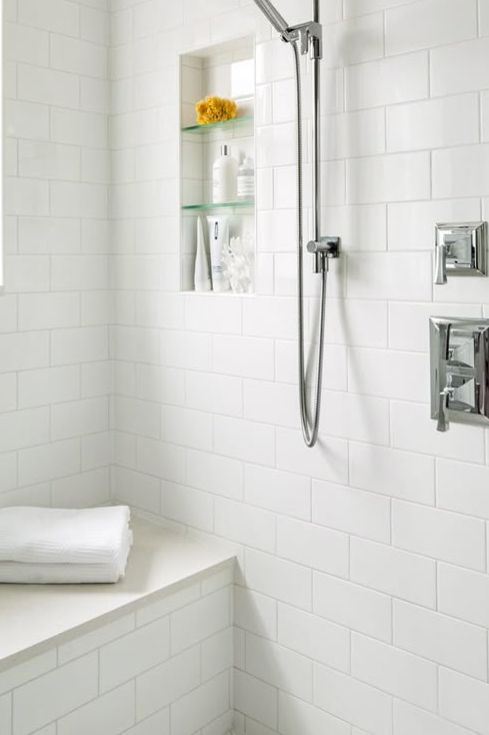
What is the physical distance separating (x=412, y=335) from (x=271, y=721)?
1195 millimetres

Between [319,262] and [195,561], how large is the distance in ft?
3.05

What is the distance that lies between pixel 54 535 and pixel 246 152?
124 centimetres

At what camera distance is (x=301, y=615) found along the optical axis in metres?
2.05

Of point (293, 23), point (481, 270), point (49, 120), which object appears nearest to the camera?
point (481, 270)

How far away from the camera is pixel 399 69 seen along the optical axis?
1.74 meters

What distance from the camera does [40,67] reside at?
231 centimetres

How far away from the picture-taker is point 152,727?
6.52ft

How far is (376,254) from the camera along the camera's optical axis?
1818 mm

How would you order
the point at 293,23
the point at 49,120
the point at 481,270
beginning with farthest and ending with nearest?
the point at 49,120
the point at 293,23
the point at 481,270

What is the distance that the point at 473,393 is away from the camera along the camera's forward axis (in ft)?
5.41

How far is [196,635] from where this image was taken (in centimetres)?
211

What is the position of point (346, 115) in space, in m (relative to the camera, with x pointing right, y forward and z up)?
(0.25, 1.85, 0.63)

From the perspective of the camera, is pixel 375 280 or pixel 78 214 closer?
pixel 375 280

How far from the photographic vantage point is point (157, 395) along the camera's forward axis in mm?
2429

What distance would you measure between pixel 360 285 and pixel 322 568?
75 cm

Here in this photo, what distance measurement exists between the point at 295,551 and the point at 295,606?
154 millimetres

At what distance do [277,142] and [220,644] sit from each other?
1437 mm

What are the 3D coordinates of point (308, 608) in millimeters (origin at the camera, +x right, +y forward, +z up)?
(173, 2029, -653)

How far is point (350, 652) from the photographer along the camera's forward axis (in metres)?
1.94

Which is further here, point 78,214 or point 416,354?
point 78,214

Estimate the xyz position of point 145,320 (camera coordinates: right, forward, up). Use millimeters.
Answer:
(-328, 2451, 154)
